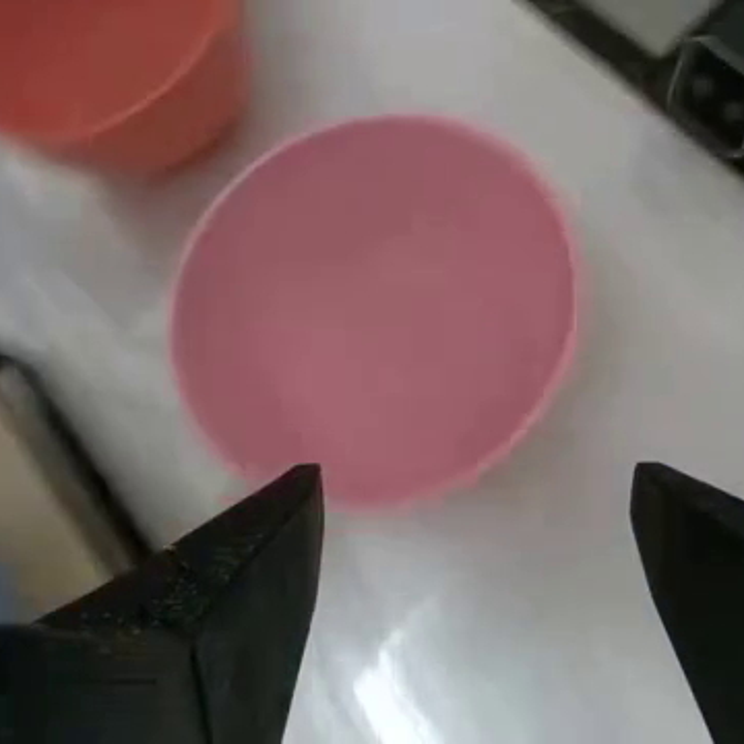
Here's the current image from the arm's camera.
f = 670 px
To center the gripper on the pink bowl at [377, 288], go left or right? Hmm, left.
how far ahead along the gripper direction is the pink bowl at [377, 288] 204 mm forward.
